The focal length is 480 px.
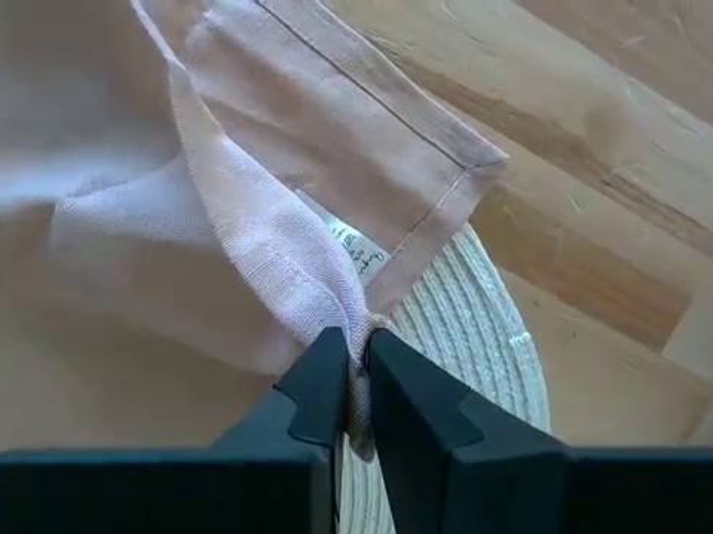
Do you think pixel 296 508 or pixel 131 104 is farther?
pixel 131 104

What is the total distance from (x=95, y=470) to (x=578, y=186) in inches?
7.66

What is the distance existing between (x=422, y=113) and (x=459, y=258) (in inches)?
2.17

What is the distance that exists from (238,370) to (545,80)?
0.157 m

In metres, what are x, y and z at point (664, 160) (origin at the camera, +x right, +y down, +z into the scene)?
(0.119, -0.041, 0.196)

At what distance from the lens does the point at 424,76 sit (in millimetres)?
179

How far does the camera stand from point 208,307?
168mm

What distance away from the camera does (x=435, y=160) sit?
17.9 cm

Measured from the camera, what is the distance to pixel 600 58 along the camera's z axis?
0.618 feet

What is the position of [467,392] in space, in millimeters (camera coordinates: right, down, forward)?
(17, 19, 76)

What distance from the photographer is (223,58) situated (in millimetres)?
166

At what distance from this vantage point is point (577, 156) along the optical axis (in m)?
0.190

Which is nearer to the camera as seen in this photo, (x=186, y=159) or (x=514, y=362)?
(x=186, y=159)

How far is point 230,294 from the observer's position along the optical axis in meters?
0.166

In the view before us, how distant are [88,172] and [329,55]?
0.310 ft

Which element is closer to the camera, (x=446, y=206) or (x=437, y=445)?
(x=437, y=445)

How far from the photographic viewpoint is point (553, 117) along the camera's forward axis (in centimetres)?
18.8
